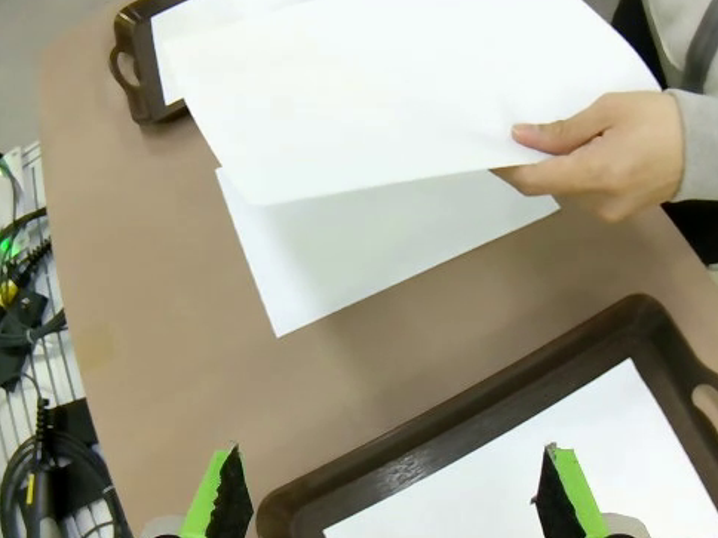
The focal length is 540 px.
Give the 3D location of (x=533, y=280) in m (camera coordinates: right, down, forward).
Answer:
(0.158, 0.010, 0.468)

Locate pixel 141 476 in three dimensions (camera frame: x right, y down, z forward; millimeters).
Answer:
(-204, 189, 441)

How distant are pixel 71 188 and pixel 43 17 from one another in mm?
2461

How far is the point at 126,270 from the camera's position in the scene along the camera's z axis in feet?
1.740

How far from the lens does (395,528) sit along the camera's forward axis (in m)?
0.391

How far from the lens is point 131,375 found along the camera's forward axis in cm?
48.3

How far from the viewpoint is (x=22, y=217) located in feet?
2.436

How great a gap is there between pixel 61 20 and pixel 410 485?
277.6 cm

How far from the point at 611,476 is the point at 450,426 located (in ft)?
0.475

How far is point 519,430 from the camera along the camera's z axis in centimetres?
41.0

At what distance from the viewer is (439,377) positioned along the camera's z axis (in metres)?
0.445

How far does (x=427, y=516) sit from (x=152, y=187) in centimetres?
44.5

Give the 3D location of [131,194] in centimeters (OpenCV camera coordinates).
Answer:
(-26.0, -8.6, 57.0)

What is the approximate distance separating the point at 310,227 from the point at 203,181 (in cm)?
13.9

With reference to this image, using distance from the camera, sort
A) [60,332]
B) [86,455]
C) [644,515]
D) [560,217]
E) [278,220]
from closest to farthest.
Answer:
1. [644,515]
2. [560,217]
3. [278,220]
4. [86,455]
5. [60,332]

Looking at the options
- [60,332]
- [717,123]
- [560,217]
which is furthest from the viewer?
[60,332]

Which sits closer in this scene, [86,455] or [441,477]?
[441,477]

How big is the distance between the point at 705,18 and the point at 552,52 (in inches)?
8.72

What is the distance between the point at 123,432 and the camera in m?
0.460

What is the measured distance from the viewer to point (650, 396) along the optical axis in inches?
15.88

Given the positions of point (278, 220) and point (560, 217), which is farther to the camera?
point (278, 220)

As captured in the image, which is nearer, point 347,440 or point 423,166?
point 423,166

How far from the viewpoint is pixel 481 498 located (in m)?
0.392
